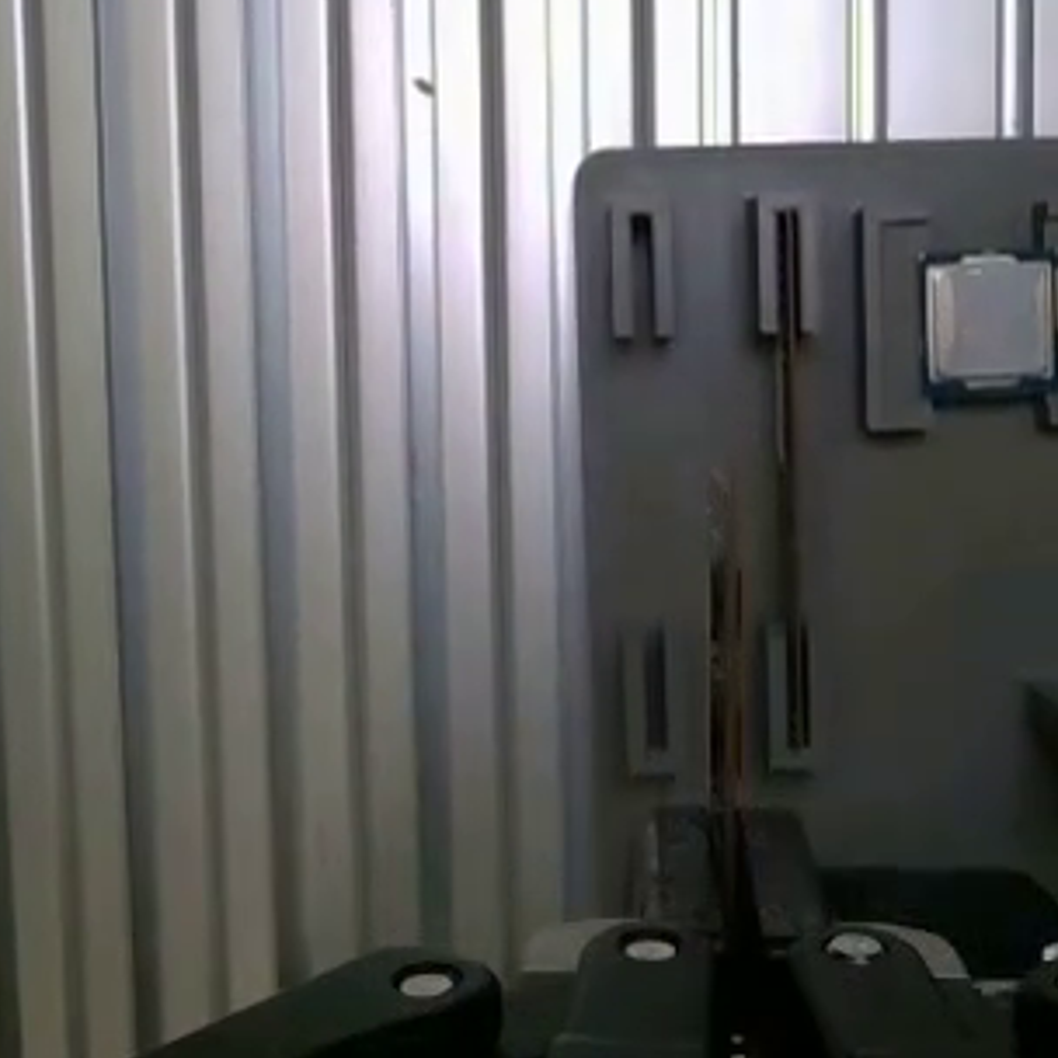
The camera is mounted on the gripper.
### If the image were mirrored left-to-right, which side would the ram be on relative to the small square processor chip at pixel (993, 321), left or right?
right

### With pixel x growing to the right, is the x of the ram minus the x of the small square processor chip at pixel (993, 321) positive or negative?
negative

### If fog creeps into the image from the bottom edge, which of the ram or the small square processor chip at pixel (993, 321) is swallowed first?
the ram

